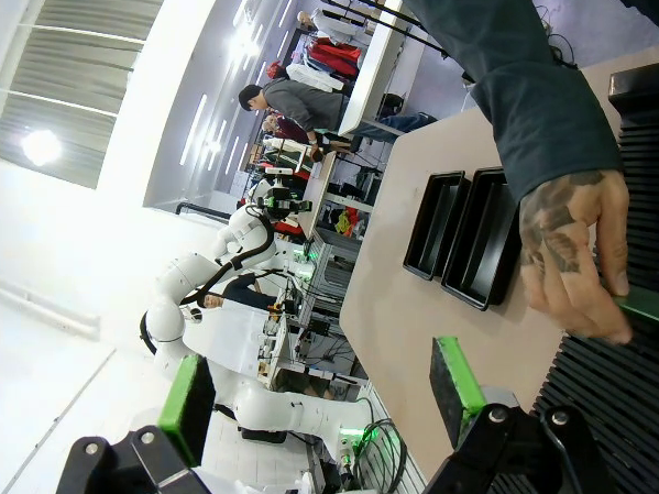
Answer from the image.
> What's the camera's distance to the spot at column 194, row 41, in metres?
roughly 4.013 m
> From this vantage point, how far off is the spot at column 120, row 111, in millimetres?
roughly 4018 mm
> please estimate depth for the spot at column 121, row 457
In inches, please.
roughly 3.4 in
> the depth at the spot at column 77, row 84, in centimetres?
roughly 392.1 cm
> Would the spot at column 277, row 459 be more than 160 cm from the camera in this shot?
yes
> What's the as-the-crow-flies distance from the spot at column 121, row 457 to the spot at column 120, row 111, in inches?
roughly 192.1 in
